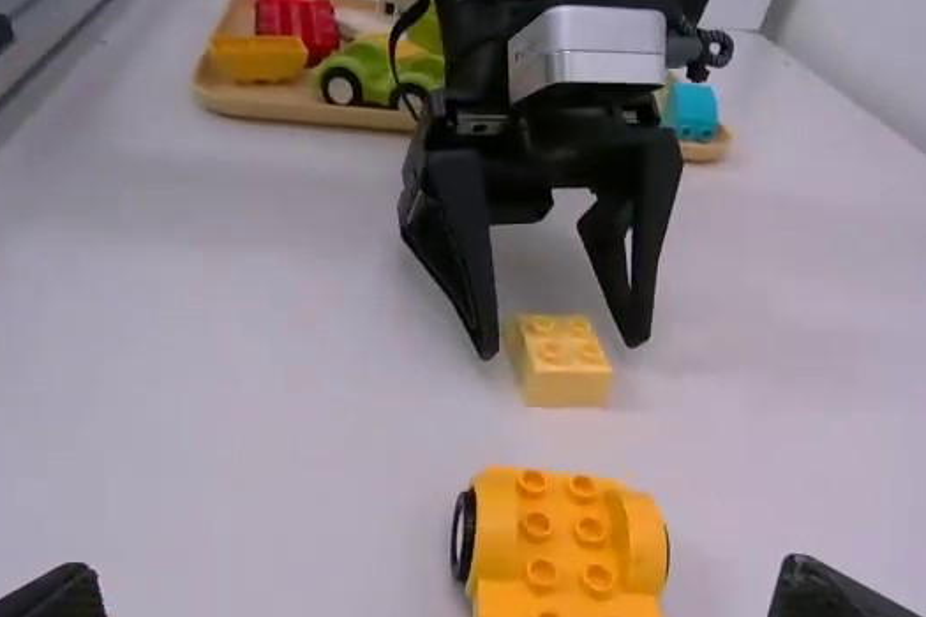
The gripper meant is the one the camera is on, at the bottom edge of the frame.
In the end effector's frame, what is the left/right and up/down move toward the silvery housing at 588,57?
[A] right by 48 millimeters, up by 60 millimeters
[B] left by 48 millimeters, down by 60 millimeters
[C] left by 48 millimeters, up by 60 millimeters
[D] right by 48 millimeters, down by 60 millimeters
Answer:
A
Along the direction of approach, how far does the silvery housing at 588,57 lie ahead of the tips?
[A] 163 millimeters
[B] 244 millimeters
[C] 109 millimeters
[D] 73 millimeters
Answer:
A
